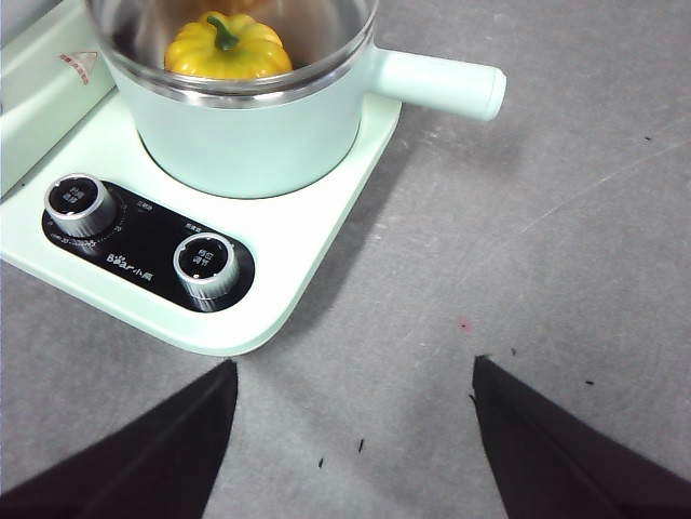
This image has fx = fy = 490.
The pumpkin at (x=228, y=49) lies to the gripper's left.
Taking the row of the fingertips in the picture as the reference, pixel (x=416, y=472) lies below it.
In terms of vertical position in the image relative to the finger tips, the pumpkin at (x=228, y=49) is further up.
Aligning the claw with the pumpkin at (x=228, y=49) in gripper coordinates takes 0.078 metres left and 0.083 metres up.
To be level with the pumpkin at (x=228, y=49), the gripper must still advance 0.223 metres.
